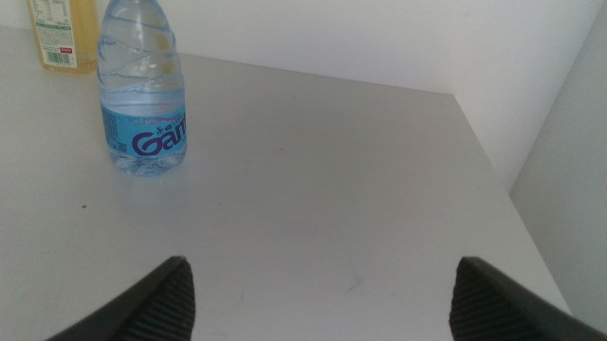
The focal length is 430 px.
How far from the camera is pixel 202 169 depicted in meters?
0.398

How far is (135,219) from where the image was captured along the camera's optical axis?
0.327m

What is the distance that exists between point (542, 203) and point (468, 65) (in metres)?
0.232

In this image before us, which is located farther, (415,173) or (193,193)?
(415,173)

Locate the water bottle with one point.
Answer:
(142, 90)

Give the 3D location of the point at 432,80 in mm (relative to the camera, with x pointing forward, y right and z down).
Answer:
(629, 199, -135)

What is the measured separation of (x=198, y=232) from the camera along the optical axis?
32.4cm

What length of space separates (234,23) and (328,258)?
1.292 feet

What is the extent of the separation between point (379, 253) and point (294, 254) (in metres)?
0.067

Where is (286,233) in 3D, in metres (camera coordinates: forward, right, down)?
(0.336, -0.008, 0.048)

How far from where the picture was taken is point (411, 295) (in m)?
0.299

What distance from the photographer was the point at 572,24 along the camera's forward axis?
57.9 centimetres

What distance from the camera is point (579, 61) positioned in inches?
23.44

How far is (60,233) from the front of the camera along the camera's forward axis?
305 mm

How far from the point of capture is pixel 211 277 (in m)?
0.289

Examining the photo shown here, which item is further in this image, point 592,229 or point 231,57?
point 231,57

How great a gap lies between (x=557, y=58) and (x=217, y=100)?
47.7cm

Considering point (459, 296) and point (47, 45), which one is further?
point (47, 45)
